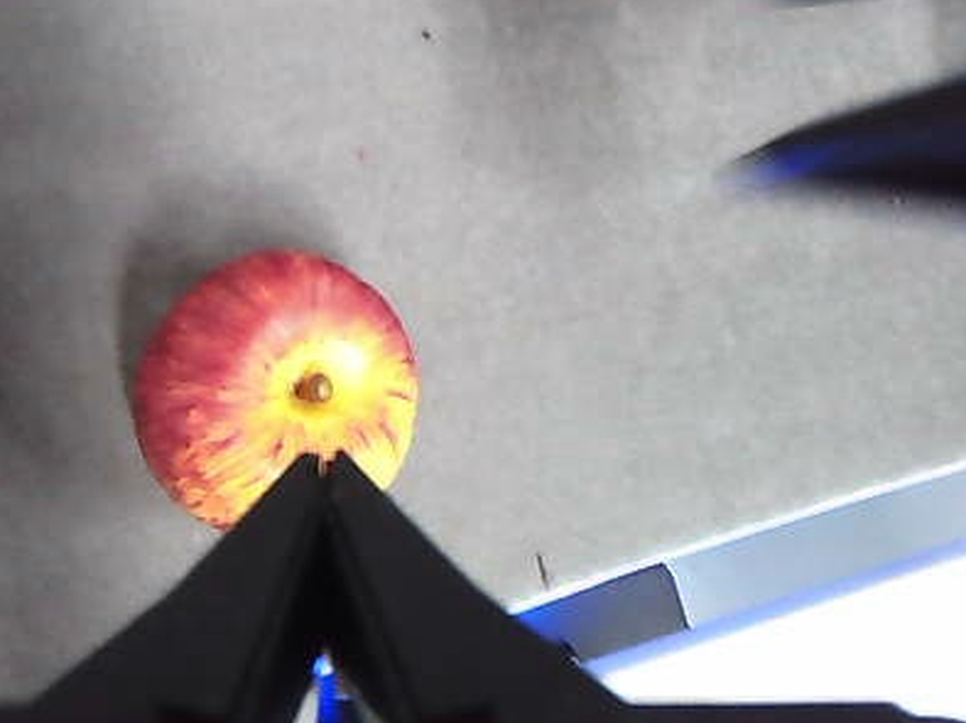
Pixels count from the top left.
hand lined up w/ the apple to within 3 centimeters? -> no
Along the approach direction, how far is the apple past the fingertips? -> 16.3 centimeters
